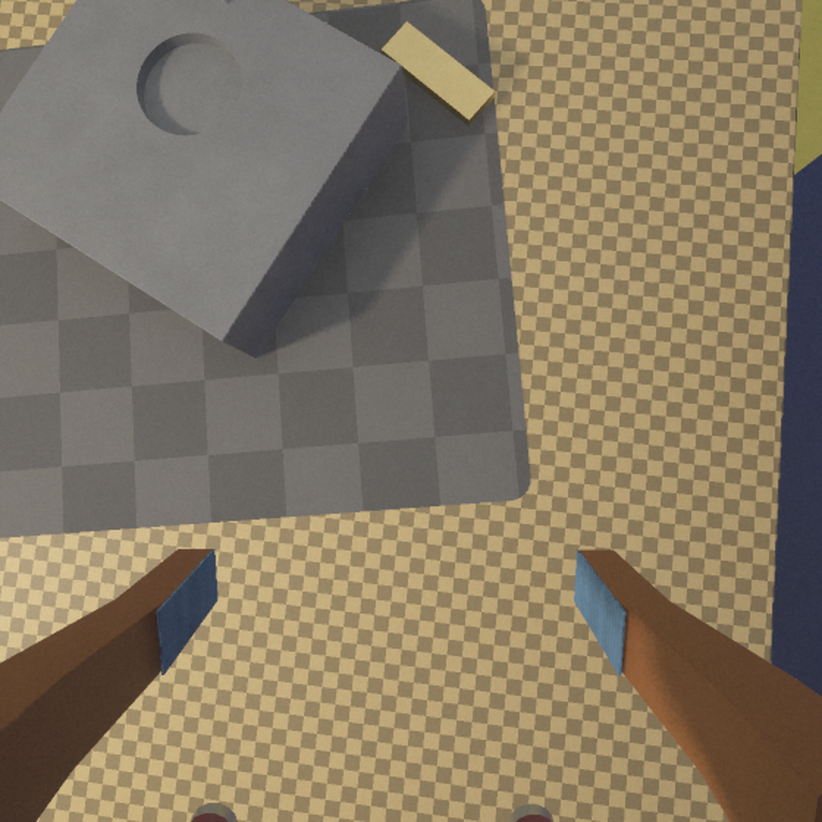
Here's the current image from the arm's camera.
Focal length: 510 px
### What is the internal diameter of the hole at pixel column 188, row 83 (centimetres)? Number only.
5

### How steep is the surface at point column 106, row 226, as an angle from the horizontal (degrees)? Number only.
0

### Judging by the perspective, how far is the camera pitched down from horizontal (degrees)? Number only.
85

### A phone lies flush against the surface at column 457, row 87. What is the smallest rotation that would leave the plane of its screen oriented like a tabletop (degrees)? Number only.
0

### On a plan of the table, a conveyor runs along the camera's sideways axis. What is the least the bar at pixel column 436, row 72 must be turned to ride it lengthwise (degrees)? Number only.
42

